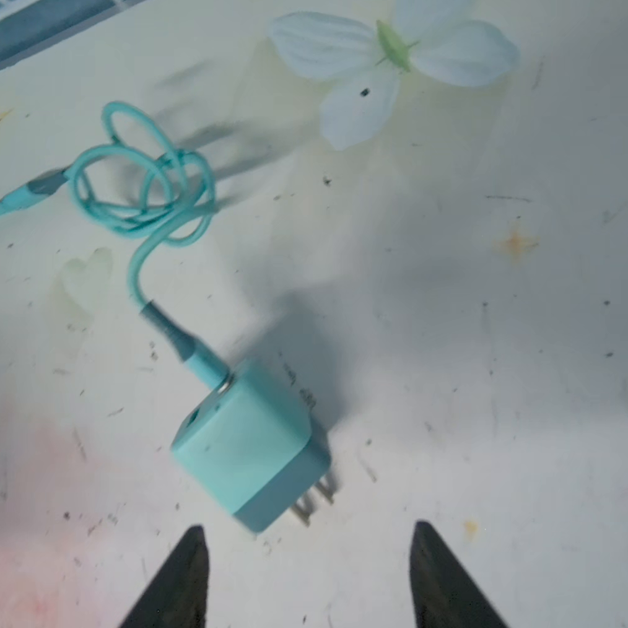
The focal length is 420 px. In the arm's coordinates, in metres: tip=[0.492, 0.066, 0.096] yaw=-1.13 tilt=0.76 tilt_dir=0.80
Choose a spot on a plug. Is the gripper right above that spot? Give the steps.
Plug: at (248, 459)
Going straight down, the gripper lands at: (361, 487)
Gap right in the image ≈ -0.033 m
Gap up in the image ≈ 0.012 m
Image right, in the arm's axes = (cos(yaw), sin(yaw)) = (cos(-1.13), sin(-1.13)) = (0.427, -0.904)
Image up, in the arm's axes = (-sin(yaw), cos(yaw)) = (0.904, 0.427)
Move = gap right × image right + gap up × image up = -0.033 × (0.427, -0.904) + 0.012 × (0.904, 0.427) = (-0.003, 0.035) m
Goal = tip + move = (0.492, 0.066) + (-0.003, 0.035) = (0.489, 0.101) m
Length of the move = √((-0.003)² + 0.035²) = 0.035 m
Lined up (within 0.02 m)? 0.035 ≥ 0.02, so no
